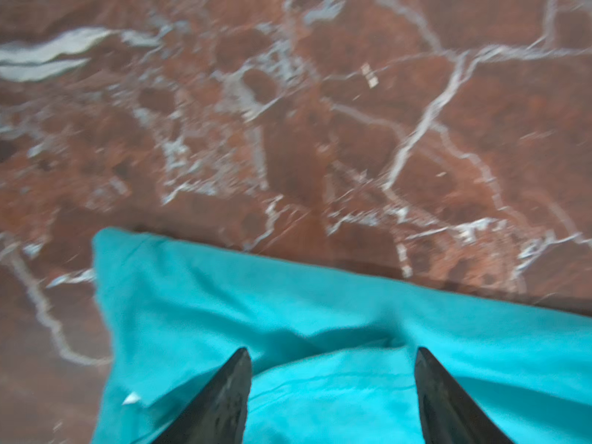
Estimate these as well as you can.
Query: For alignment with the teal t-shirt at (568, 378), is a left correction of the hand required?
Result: no
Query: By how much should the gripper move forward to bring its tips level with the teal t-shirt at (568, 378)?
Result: around 24 mm
